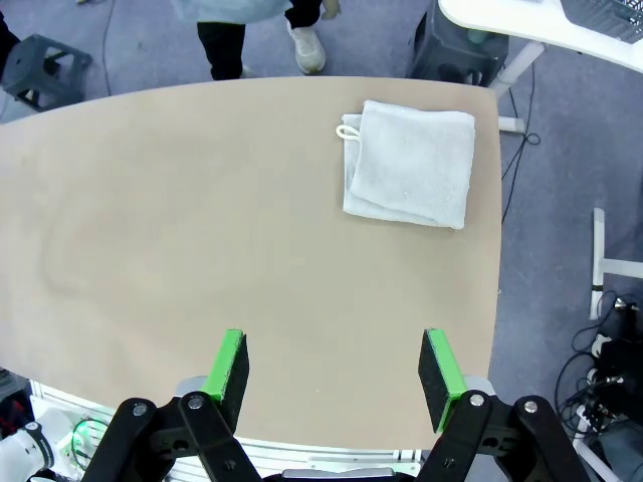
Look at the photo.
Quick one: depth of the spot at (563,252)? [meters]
1.347 meters
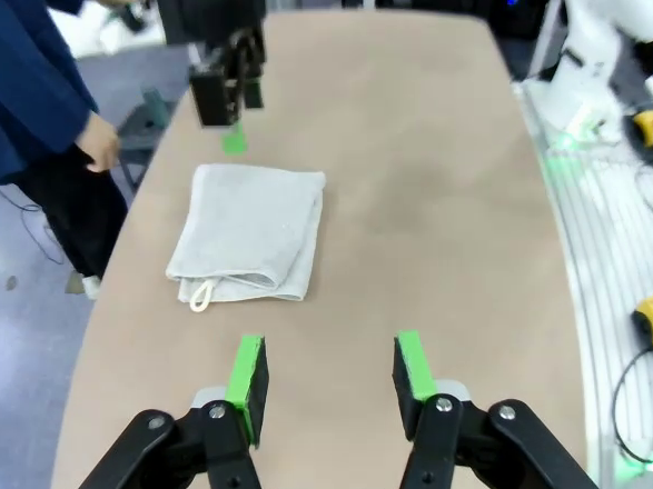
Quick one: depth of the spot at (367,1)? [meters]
1.580 meters
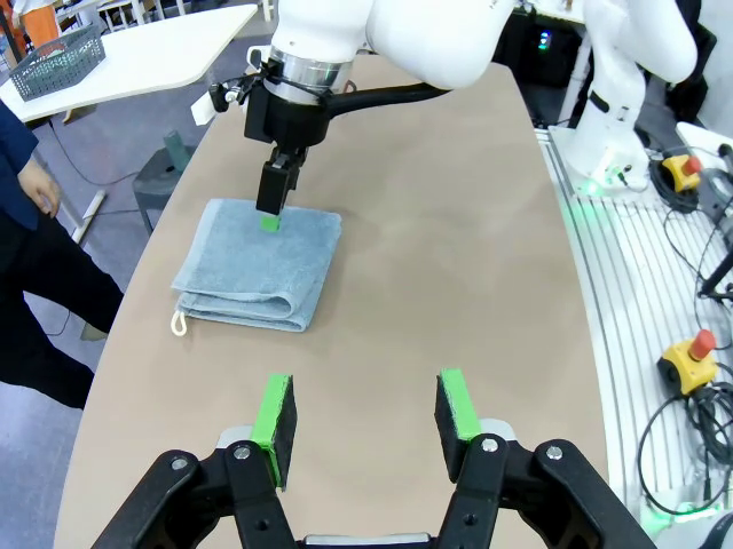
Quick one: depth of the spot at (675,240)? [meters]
0.712 meters
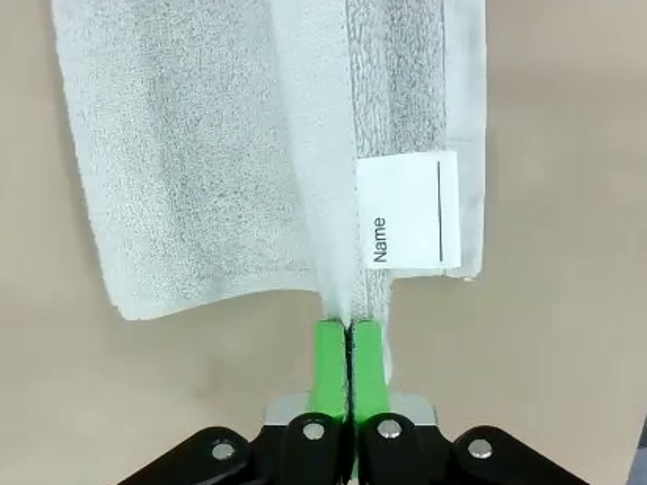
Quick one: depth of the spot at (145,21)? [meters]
0.195 meters
